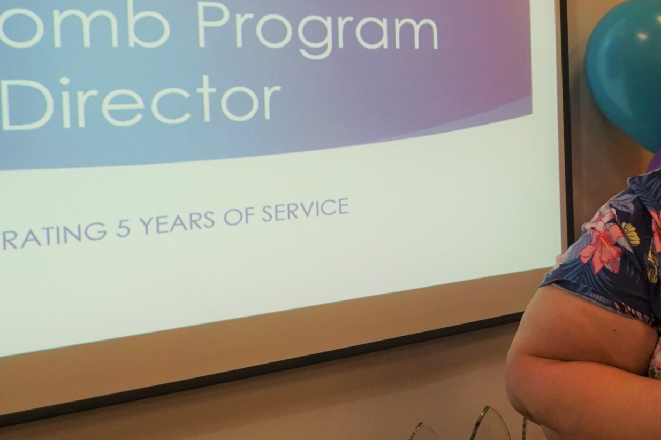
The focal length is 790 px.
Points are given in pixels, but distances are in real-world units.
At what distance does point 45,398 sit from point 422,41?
114 centimetres

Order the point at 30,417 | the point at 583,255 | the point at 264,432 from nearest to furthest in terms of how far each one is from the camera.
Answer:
the point at 583,255
the point at 30,417
the point at 264,432

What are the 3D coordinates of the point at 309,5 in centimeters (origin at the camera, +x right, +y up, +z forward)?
(-5, 49, 174)

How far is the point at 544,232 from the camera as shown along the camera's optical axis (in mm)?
2125

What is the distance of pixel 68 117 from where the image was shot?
1523 millimetres

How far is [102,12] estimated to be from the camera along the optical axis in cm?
154

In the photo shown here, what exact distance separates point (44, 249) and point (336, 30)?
30.7 inches

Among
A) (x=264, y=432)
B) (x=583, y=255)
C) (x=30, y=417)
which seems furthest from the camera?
(x=264, y=432)

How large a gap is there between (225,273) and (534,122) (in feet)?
3.07

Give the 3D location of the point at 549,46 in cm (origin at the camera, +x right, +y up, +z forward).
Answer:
(60, 47, 209)

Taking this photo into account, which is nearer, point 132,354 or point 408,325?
point 132,354

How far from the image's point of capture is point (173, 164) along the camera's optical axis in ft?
5.32

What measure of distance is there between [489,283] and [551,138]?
1.41 ft

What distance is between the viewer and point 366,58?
181cm

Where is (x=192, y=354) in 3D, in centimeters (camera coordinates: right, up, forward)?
(-29, -28, 170)

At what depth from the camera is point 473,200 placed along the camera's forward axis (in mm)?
1997

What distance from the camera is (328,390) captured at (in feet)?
6.37

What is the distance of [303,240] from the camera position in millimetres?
1776

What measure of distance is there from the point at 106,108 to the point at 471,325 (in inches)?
41.8

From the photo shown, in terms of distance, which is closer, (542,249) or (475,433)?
(475,433)

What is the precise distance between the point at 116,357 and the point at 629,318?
982mm

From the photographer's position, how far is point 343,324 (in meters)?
1.86

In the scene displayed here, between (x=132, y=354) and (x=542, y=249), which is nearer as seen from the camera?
(x=132, y=354)
